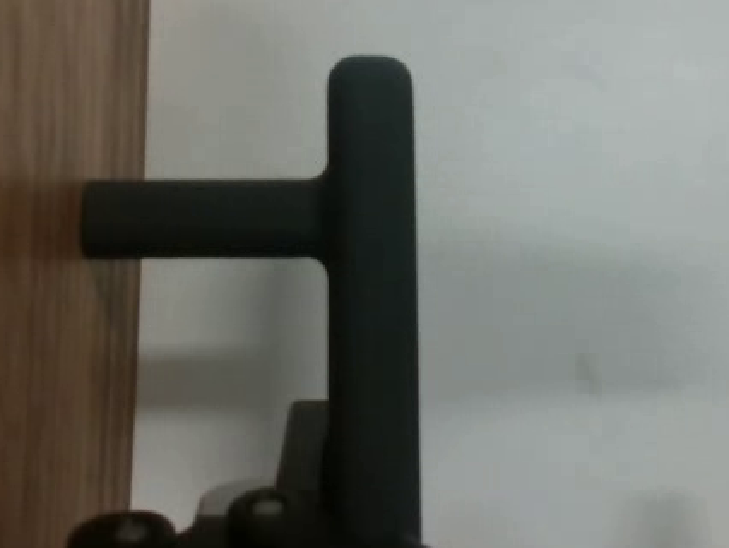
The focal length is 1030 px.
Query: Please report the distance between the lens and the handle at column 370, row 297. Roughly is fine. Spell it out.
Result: one hundred thirty-eight millimetres
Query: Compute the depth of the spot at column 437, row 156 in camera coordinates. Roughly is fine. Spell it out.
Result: two hundred fifty-nine millimetres
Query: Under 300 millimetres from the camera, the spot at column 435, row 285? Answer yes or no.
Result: yes
